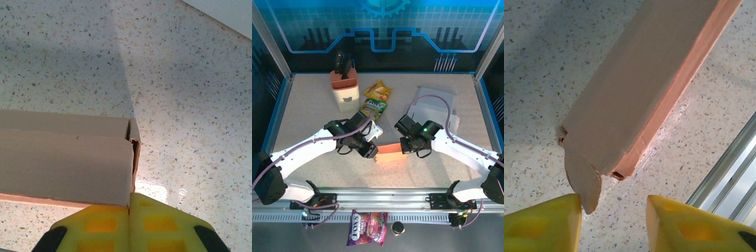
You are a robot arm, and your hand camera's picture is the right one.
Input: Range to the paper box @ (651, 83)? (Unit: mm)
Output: about 102 mm
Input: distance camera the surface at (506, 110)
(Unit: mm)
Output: about 188 mm
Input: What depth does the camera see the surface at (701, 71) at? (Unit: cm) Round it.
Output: about 25 cm
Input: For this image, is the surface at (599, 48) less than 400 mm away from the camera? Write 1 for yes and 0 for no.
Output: 1
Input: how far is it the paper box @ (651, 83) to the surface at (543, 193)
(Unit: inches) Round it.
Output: about 6 in
